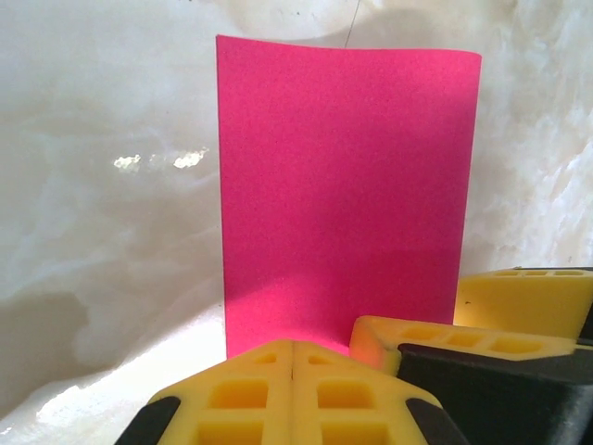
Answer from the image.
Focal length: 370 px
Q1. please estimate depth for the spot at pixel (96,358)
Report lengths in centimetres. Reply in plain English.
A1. It's 9.3 cm away.

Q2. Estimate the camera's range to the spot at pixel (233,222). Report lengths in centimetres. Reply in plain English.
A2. 10.6 cm, roughly.

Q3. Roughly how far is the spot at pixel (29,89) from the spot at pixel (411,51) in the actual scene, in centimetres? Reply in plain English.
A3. Roughly 11.8 cm in a straight line.

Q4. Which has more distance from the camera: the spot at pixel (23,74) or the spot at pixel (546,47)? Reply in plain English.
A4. Farther: the spot at pixel (546,47)

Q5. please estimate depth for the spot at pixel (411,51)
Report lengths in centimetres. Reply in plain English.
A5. That's 13.1 cm.

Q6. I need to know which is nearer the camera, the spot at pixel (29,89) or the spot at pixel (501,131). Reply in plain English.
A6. The spot at pixel (29,89), it seems.

